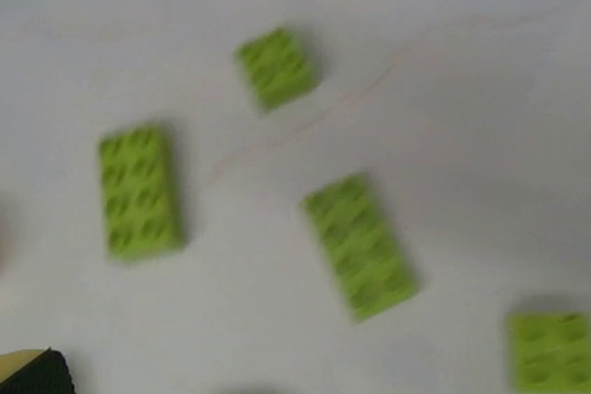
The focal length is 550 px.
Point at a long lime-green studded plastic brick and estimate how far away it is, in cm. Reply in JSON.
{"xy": [369, 264], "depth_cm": 25.4}
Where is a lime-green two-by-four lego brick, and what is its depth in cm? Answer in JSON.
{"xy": [142, 212], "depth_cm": 26.5}
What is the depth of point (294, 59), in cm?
28.2
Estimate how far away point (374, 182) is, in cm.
27.3
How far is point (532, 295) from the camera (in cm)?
24.7
